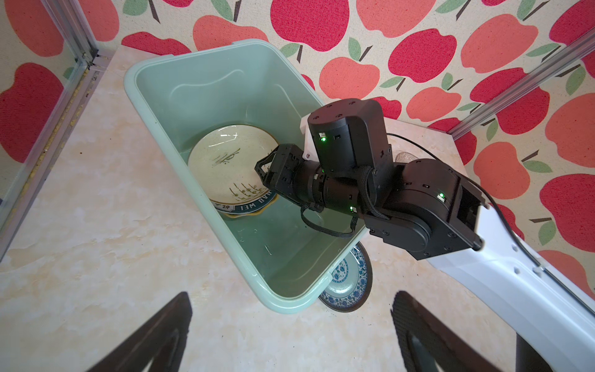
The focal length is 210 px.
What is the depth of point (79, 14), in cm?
44.6
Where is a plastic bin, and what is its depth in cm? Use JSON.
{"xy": [197, 92], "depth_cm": 36.9}
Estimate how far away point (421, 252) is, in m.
0.201
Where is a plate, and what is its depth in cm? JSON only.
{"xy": [226, 154], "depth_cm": 42.4}
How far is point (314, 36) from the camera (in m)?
0.523
